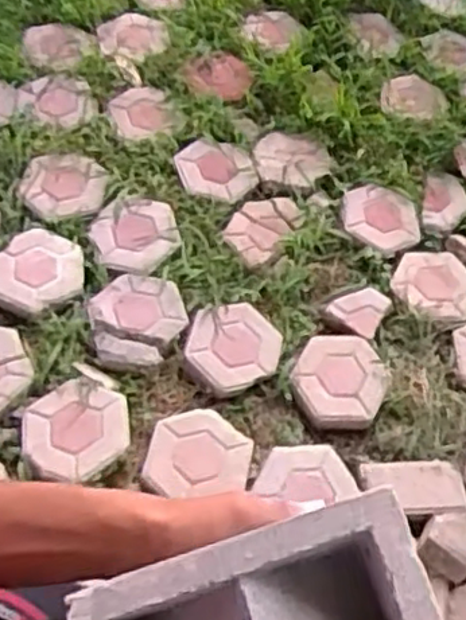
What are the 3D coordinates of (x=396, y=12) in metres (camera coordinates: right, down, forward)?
(0.498, -0.910, 2.289)

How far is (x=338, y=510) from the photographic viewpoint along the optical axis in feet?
1.594

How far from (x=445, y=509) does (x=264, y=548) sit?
3.936 ft

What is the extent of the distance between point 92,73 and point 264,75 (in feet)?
1.521

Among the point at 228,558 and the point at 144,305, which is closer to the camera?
the point at 228,558

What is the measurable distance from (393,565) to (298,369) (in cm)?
125.0

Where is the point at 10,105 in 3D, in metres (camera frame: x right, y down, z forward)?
(-0.564, -0.522, 2.006)

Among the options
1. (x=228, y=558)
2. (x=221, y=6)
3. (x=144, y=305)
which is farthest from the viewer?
(x=221, y=6)

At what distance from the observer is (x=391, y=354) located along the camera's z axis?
5.799ft

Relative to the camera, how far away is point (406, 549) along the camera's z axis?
0.477m

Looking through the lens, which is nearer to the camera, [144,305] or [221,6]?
[144,305]

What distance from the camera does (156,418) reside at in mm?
1658

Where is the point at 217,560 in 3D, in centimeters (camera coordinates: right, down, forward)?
(-0.8, 14.3, 48.1)

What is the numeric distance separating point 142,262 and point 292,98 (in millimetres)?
659

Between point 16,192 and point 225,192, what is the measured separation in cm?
48.6

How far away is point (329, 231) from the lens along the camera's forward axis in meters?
1.918

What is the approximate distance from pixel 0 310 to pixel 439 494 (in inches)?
38.89

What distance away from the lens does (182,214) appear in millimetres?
1884

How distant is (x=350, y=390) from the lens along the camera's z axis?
5.629 feet

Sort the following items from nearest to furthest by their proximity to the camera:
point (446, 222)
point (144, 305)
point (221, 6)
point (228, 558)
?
point (228, 558)
point (144, 305)
point (446, 222)
point (221, 6)

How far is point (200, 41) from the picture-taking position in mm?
2139

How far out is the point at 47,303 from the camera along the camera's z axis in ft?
5.752

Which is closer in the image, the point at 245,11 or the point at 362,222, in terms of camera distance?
the point at 362,222
